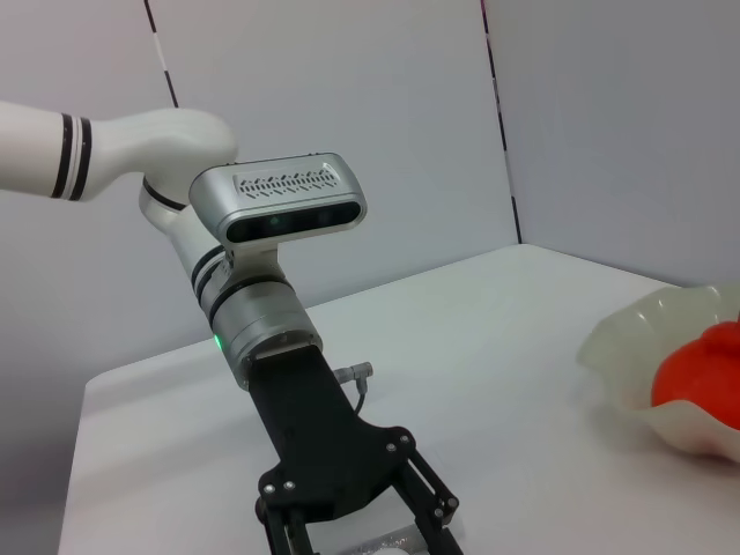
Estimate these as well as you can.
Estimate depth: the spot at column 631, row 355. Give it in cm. 51.1 centimeters
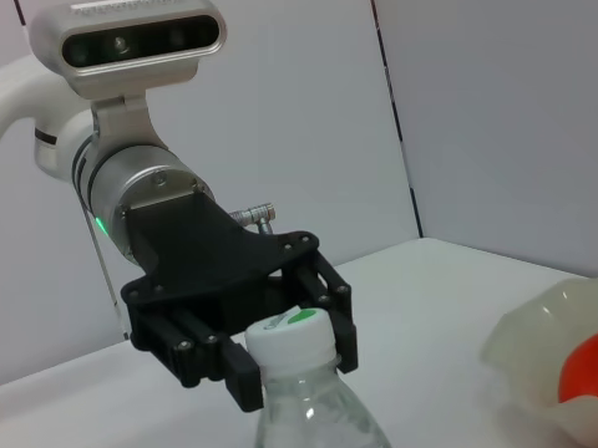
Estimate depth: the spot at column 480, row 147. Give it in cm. 83.9 centimeters
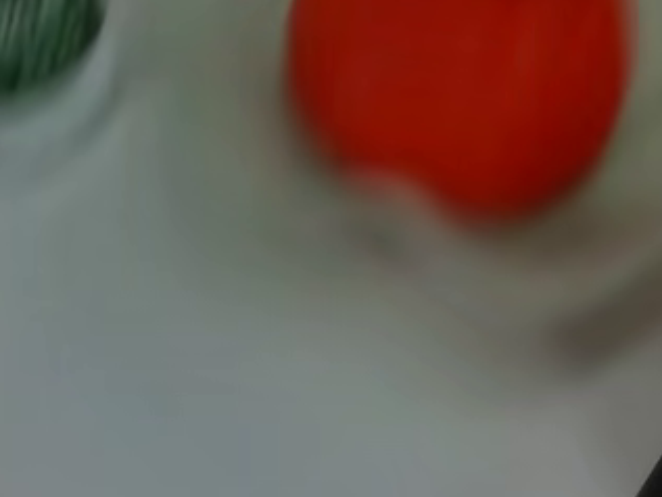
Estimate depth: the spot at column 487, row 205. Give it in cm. 30.6 centimeters
